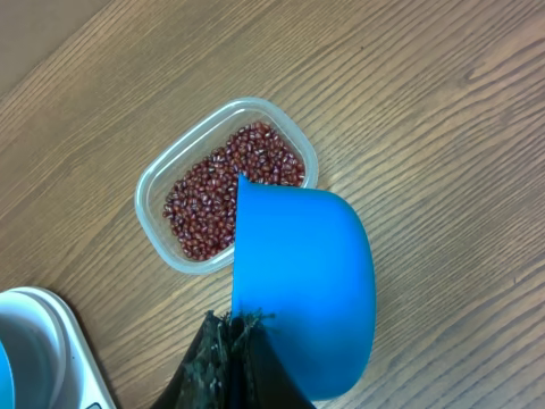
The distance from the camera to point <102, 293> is 15.5 inches.
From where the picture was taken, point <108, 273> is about 15.6 inches away.
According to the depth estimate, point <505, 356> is 12.5 inches from the camera.
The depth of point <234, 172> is 13.5 inches.
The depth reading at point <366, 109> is 14.8 inches.
